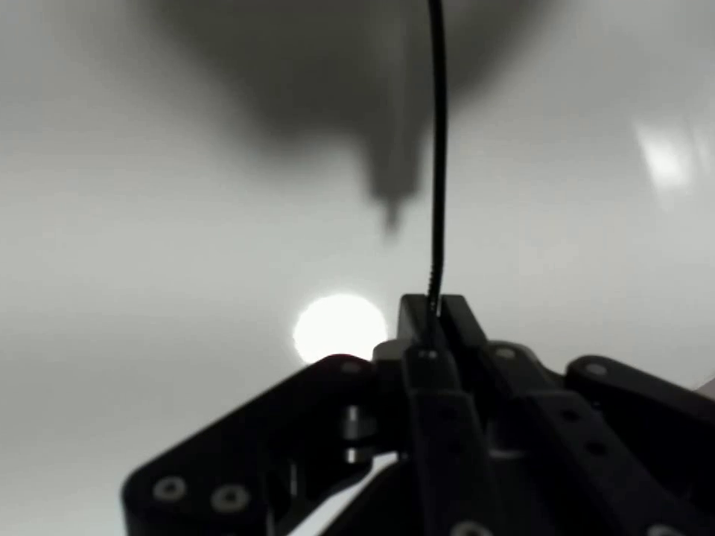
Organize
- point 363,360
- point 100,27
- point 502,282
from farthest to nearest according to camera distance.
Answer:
point 502,282 > point 100,27 > point 363,360

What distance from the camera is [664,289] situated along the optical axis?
0.769 feet

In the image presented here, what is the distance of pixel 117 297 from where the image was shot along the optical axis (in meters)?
0.211

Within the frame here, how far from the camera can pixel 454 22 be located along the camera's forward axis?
17.9cm

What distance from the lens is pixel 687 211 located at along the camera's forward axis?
21.9 centimetres

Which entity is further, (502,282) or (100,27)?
(502,282)

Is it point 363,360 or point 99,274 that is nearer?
point 363,360

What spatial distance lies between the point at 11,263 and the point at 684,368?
0.945 ft

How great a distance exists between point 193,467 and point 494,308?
0.166m

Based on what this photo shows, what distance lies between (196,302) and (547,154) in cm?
14.5

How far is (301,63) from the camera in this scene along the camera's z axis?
0.591 ft

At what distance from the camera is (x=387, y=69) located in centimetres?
18.4

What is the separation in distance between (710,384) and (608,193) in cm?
11.7

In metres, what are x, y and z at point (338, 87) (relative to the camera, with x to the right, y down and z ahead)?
(-0.007, -0.061, 0.185)

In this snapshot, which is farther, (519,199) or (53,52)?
(519,199)

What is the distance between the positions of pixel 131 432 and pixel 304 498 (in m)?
0.163

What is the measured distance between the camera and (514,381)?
0.384ft

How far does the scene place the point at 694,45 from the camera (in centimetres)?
19.0

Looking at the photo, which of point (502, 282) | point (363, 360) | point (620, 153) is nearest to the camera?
point (363, 360)

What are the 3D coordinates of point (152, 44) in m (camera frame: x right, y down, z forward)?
(-0.066, -0.071, 0.173)

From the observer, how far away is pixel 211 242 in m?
0.205

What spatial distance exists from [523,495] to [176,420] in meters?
0.190

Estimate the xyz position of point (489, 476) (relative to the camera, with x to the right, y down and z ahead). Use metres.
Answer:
(0.019, 0.031, 0.081)
